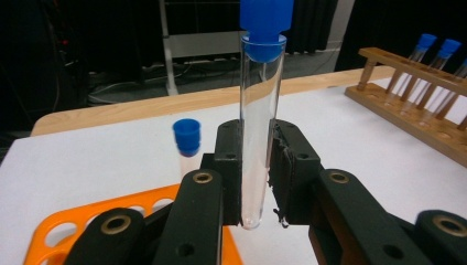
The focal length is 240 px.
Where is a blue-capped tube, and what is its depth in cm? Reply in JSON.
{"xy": [264, 13], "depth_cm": 5.1}
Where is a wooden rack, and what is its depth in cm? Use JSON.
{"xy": [443, 135], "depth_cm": 32.9}
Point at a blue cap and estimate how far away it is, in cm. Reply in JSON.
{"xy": [187, 126], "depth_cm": 14.2}
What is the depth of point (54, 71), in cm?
114.0
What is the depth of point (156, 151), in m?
0.300
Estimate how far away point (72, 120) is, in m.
0.381
